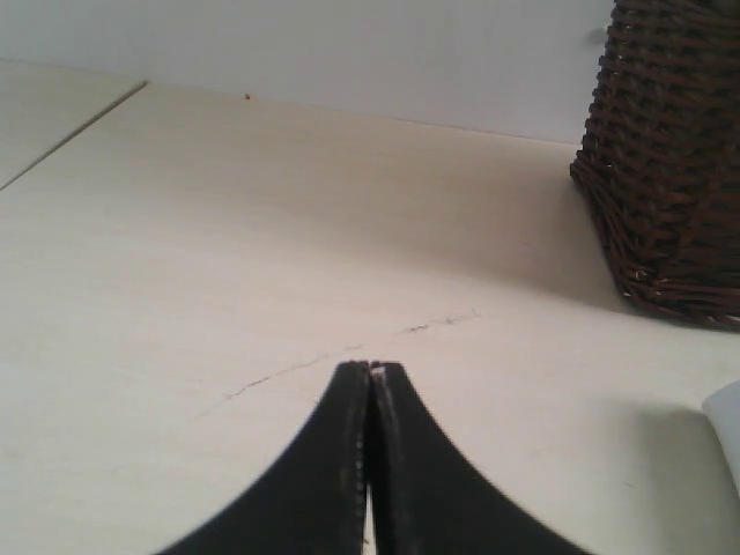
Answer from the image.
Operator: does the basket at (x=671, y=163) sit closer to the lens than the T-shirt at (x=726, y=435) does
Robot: no
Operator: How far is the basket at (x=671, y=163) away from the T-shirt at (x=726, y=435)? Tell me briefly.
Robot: That's roughly 16.9 cm.
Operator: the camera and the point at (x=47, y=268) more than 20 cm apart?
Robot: yes
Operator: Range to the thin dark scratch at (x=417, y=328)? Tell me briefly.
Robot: Looks like 38.8 cm.
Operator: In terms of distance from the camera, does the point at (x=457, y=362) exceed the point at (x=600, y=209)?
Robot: no
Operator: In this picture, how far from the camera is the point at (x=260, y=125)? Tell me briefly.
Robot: I'd say 63.3 cm.
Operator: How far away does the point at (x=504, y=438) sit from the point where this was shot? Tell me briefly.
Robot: It's 32.1 cm away.
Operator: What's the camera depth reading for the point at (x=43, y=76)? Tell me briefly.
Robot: 68.0 cm from the camera.
